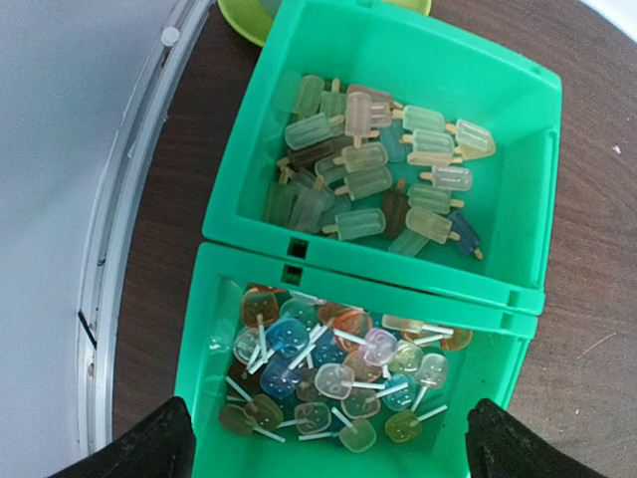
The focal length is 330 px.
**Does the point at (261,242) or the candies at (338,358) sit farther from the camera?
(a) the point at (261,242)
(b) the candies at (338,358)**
(b)

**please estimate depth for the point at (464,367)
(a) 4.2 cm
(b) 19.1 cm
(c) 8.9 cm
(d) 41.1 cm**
(b)

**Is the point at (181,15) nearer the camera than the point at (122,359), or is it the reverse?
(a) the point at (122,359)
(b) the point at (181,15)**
(a)

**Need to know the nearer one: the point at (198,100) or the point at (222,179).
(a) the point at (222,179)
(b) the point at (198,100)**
(a)

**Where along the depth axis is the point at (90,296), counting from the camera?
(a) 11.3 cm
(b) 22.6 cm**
(b)

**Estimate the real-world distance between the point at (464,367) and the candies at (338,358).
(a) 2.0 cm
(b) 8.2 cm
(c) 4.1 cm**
(b)

